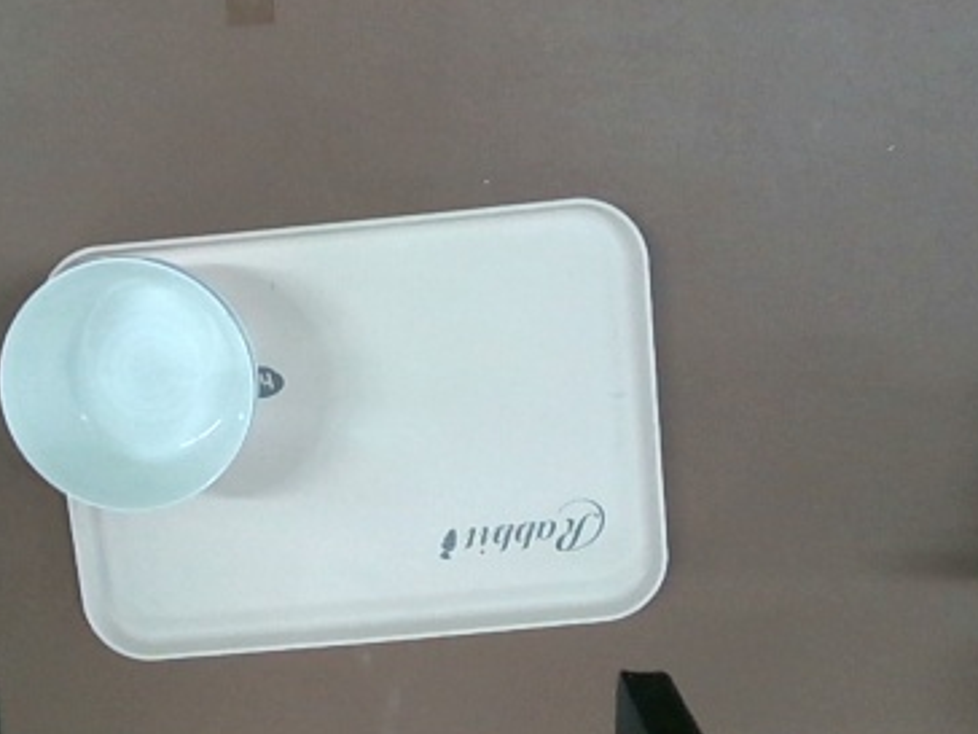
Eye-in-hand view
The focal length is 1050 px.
Question: The white cup at (130, 369) width? (in centimetres)
Answer: About 12.0 centimetres.

